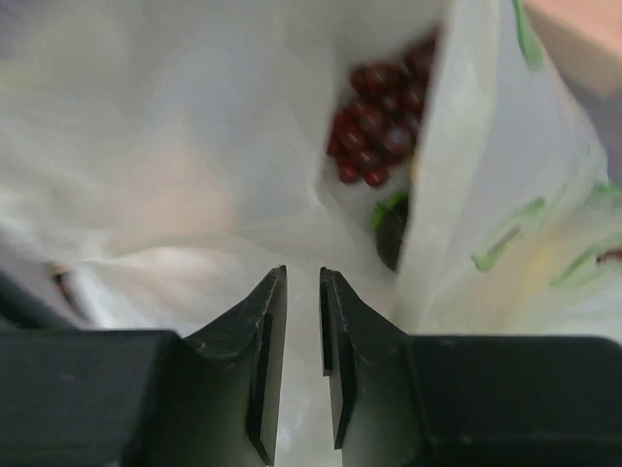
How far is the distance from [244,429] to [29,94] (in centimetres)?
46.6

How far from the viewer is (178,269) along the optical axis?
37.3 cm

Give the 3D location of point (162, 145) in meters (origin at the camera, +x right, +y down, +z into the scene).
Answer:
(-0.147, -0.086, 0.372)

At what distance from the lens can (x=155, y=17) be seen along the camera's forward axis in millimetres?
377

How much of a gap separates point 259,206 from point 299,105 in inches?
4.15

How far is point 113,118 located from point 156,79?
61 millimetres

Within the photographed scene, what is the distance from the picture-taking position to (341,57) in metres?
0.347

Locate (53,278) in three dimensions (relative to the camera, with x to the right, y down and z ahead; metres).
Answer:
(-0.249, 0.044, 0.363)

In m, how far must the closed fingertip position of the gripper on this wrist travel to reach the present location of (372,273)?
0.208

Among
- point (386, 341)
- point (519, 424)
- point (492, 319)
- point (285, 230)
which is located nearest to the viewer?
point (519, 424)

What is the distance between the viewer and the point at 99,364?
3.3cm

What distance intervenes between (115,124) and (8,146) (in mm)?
111

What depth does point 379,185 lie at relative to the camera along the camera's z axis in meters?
0.335

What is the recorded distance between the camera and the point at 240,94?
1.222 ft

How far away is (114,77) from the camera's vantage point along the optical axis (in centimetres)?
39.0

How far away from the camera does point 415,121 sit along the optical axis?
0.300 m

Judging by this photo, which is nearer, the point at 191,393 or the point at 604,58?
the point at 191,393

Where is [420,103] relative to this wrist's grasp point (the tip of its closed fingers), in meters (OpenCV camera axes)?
(0.087, -0.119, 0.146)

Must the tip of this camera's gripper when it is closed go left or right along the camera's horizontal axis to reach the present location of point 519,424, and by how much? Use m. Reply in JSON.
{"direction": "right", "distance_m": 0.019}

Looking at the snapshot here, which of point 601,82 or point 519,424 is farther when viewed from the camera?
point 601,82

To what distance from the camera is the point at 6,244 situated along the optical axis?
396mm

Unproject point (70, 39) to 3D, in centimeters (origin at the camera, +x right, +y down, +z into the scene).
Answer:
(-24.9, -19.9, 38.7)

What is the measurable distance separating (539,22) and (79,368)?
14.11 inches

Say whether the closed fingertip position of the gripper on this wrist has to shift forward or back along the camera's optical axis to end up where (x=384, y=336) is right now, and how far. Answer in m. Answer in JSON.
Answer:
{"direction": "back", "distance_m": 0.067}

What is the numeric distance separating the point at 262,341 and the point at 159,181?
333 mm

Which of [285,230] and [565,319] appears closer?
[565,319]

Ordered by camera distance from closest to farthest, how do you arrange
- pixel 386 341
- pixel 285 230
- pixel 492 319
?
pixel 386 341
pixel 492 319
pixel 285 230
